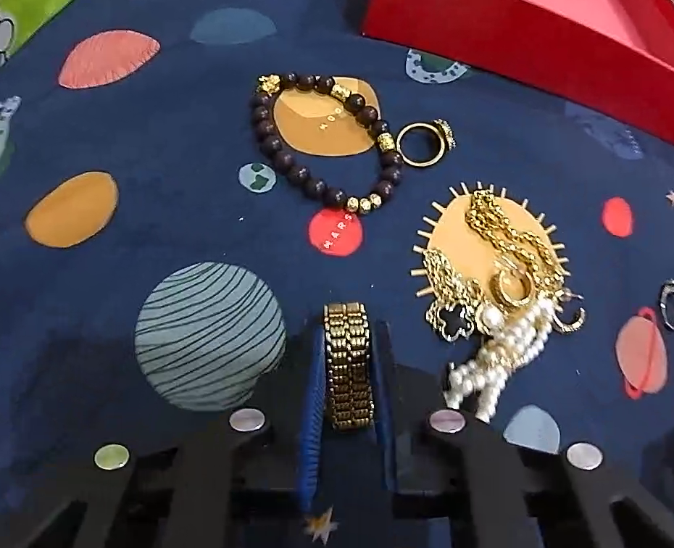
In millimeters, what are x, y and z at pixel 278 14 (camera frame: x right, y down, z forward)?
(-30, -129, 195)

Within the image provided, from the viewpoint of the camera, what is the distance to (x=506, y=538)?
0.048 meters

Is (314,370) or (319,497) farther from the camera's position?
(319,497)

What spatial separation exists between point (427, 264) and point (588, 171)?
107 millimetres

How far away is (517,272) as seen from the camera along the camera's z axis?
163 millimetres

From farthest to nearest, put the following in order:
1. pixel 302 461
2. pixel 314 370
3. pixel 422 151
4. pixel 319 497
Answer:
pixel 422 151 → pixel 319 497 → pixel 314 370 → pixel 302 461

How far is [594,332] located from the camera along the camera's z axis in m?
0.161

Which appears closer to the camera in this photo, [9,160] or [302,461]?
[302,461]

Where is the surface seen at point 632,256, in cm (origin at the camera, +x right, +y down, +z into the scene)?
(13.9, -0.4, 17.8)

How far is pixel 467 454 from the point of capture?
0.225 feet

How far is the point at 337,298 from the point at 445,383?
0.047 metres

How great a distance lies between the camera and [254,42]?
184 millimetres

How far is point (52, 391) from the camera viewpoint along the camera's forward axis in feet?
0.385

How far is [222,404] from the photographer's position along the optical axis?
0.129 meters

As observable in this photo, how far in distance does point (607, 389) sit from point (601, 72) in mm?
158

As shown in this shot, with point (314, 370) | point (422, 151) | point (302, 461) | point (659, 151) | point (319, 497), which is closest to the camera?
point (302, 461)

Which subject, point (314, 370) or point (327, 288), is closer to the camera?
point (314, 370)

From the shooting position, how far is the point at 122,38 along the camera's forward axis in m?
0.174

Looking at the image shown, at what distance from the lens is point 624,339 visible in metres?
0.162

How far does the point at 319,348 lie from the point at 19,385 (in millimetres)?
101

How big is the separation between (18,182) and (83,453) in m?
0.103

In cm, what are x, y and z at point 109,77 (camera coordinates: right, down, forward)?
(-10.1, -8.3, 16.3)

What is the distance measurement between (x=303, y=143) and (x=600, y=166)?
0.490 ft
